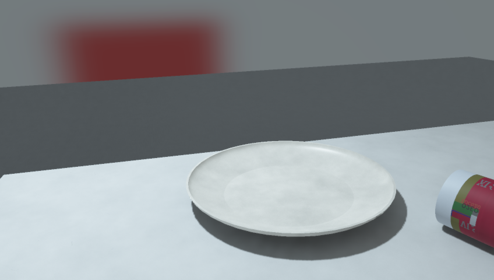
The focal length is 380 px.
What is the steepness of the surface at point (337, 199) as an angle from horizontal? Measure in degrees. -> 0
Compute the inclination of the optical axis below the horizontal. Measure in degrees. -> 20
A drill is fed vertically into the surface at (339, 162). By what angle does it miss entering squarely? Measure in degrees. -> 23
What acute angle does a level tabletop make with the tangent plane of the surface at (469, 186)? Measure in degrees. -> 32
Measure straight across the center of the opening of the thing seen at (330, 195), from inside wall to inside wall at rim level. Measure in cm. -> 23.1
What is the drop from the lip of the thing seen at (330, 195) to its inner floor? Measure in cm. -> 2.1
